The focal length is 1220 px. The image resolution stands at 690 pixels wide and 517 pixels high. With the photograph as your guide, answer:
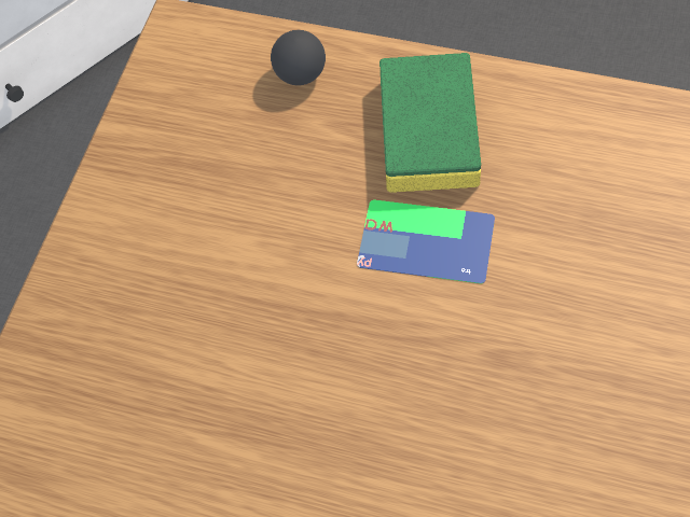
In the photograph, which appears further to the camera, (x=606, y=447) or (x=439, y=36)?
(x=439, y=36)

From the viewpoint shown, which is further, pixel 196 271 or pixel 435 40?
pixel 435 40

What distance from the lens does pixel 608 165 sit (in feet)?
2.759

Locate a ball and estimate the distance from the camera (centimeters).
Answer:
(298, 57), 86.1 centimeters

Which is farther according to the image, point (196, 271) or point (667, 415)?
point (196, 271)

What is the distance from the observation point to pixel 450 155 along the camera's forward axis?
822 mm

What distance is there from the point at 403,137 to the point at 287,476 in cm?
24.5

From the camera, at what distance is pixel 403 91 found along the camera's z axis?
852mm

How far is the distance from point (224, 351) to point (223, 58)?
24.3cm

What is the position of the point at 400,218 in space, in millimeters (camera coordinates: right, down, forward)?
(38, -27, 830)

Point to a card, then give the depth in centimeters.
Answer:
[426,241], 81.9 centimeters

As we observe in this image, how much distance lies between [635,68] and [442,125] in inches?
49.02

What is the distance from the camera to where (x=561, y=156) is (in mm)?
847

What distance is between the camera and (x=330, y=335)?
790 mm

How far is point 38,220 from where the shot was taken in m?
1.921

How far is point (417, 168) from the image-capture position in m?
0.818

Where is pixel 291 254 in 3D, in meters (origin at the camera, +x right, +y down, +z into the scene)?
(-0.036, -0.003, 0.822)

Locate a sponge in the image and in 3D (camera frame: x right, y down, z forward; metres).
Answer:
(429, 123), at (0.058, -0.093, 0.836)

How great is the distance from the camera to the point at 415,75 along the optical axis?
2.813 feet

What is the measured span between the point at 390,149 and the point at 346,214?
0.177ft
